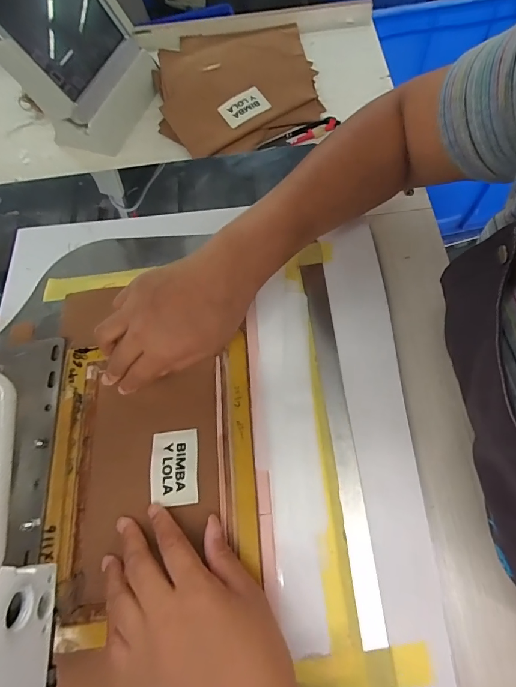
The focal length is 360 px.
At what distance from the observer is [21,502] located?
0.319m

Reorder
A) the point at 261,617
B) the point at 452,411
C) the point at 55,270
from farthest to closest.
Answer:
1. the point at 55,270
2. the point at 452,411
3. the point at 261,617

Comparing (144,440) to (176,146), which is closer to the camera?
(144,440)

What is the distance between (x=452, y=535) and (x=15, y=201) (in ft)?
1.861

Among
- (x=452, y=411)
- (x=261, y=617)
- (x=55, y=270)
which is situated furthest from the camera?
(x=55, y=270)

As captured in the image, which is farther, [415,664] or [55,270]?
[55,270]

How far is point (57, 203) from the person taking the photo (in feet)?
1.423

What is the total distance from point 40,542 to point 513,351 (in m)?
0.373

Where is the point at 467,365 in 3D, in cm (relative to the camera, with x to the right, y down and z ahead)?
(16.0, 1.5, 25.9)

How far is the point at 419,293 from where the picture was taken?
349 mm

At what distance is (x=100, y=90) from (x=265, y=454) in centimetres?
46.1

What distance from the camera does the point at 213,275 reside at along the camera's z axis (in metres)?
0.279

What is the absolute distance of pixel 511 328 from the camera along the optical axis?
21.0 cm

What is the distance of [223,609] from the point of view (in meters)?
0.243

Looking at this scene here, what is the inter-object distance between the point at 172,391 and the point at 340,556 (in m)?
0.193

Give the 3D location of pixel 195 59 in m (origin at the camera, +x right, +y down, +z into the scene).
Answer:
(-0.086, -0.400, 0.484)

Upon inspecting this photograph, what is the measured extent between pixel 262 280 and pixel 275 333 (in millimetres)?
70

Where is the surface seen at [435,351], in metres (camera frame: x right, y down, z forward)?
(0.172, 0.006, 0.330)

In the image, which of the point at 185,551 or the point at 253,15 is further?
the point at 253,15

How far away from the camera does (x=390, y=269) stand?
365 mm

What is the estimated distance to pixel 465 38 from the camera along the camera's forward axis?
1.952 ft

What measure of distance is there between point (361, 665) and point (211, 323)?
10.51 inches

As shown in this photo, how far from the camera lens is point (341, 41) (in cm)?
48.5
